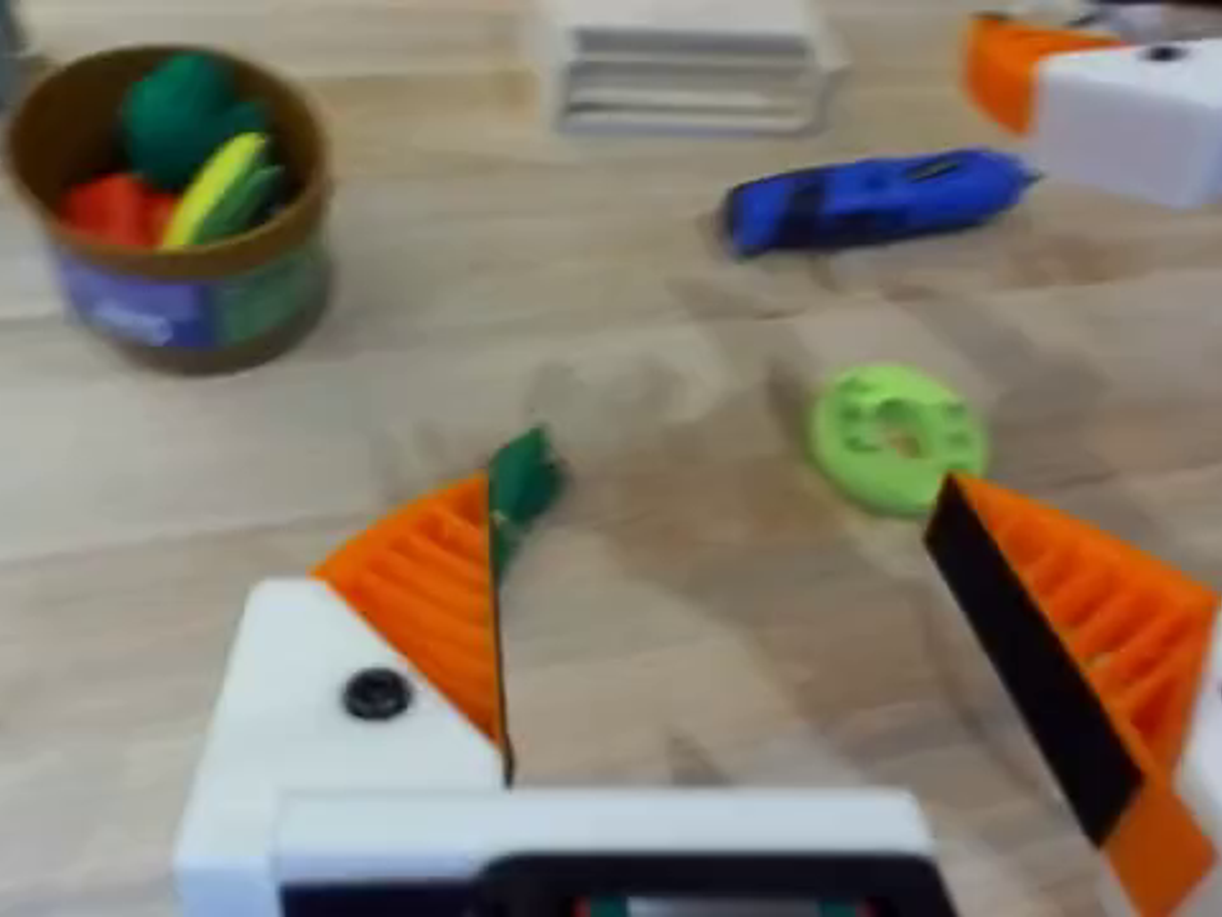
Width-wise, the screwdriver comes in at 5.0 cm.
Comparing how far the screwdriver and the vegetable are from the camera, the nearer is the vegetable.
